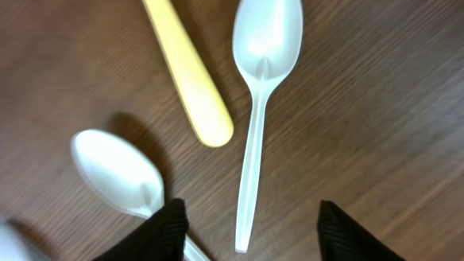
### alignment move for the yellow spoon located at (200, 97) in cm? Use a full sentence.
To line the gripper up with the yellow spoon located at (200, 97), it should move 2.9 cm to the left and 2.0 cm up.

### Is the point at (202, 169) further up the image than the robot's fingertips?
Yes.

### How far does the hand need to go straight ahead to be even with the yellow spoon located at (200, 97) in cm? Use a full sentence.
In the pointing direction, the distance still to close between the jaws and the yellow spoon located at (200, 97) is 6.6 cm.

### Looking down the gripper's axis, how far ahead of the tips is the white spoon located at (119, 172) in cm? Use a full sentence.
Only counting the approach direction, the white spoon located at (119, 172) is forward of the fingertip plane by 5.3 cm.

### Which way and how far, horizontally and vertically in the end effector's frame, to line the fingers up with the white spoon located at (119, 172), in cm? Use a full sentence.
The in-plane displacement from the gripper axis to the white spoon located at (119, 172) amounts to 7.9 cm to the left and 2.2 cm down.

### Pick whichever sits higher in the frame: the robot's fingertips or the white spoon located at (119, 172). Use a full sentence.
The white spoon located at (119, 172) is higher in the frame.

